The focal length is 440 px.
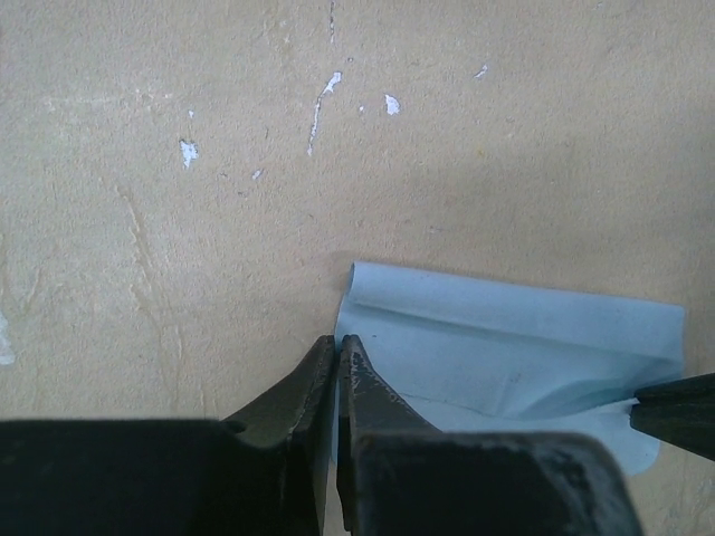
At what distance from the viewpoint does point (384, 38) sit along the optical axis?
0.499 feet

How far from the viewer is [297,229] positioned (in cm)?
15.0

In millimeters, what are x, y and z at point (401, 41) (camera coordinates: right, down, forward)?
(14, -82, 153)

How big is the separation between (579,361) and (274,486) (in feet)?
0.49

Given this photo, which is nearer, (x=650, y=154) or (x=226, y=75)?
(x=226, y=75)

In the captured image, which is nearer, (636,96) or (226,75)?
(226,75)

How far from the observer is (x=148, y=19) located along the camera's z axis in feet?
0.45

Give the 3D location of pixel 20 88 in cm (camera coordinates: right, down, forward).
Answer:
(-10.6, -5.7, 13.3)

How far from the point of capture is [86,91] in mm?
136

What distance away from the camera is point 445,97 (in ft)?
0.52

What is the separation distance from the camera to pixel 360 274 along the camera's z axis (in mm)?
152

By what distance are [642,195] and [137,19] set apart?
7.67 inches

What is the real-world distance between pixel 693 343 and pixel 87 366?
0.759 feet

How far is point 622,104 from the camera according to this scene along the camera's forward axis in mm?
170

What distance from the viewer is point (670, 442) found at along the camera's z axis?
15.1 cm

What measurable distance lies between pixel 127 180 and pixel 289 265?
0.06m

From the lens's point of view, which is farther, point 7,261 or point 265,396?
point 7,261
